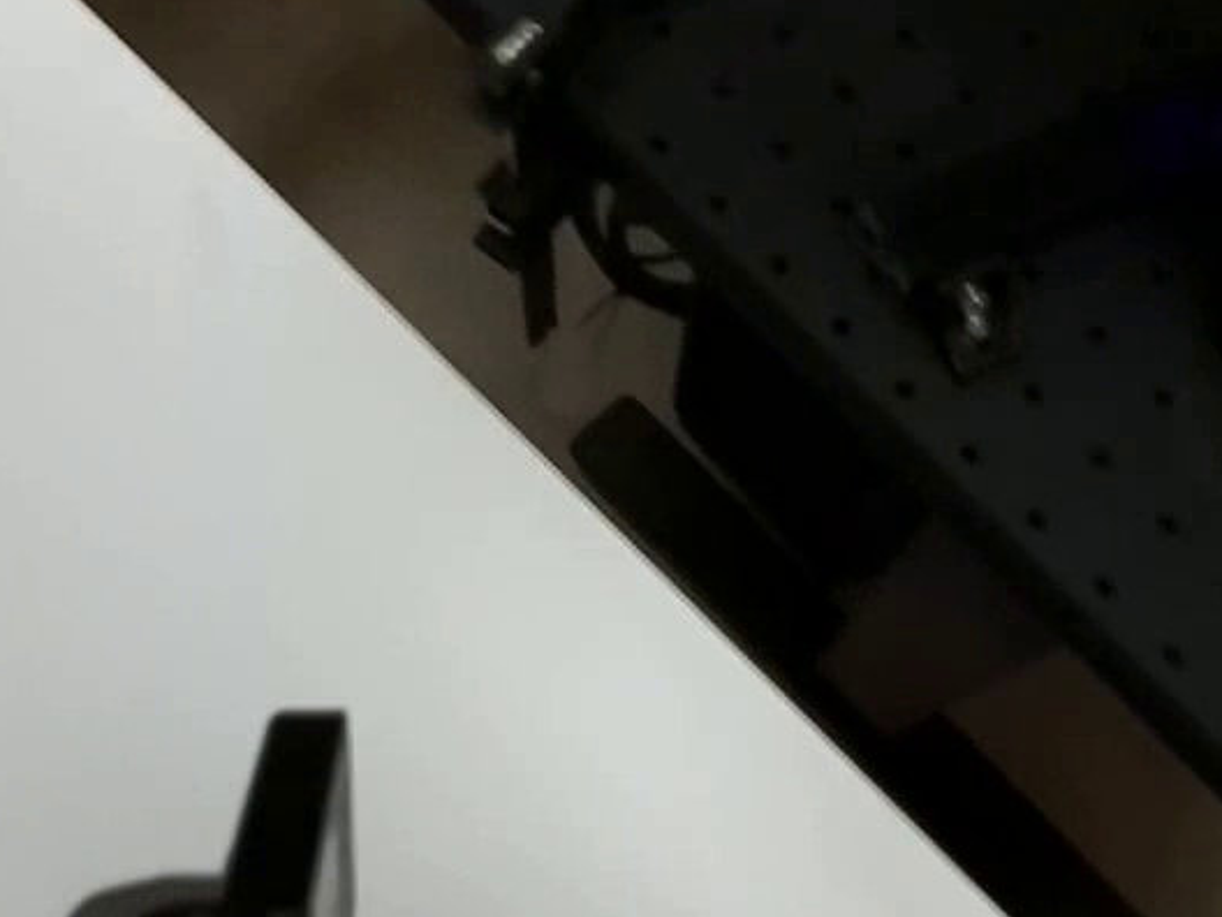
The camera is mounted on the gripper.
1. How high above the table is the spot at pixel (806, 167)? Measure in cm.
Approximately 7.6 centimeters.
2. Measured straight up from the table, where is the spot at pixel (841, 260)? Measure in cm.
Approximately 7.6 centimeters.
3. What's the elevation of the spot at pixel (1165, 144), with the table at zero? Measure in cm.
Approximately 10.3 centimeters.
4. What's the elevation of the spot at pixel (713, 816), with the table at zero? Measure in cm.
Approximately 0.0 centimeters.
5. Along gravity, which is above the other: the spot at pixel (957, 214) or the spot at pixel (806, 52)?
The spot at pixel (957, 214).
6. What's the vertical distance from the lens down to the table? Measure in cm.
Approximately 65.4 centimeters.
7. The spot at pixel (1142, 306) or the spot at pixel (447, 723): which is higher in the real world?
The spot at pixel (1142, 306).
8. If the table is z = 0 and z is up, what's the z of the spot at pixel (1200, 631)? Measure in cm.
Approximately 7.6 centimeters.
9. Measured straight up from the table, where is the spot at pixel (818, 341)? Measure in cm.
Approximately 7.7 centimeters.
